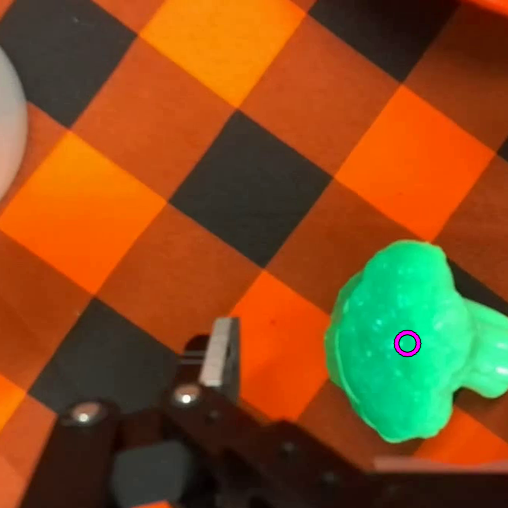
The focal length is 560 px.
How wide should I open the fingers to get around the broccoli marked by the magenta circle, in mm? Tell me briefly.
Something like 49 millimeters.

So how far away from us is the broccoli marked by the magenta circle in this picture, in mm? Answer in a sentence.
The depth is 157 millimeters.

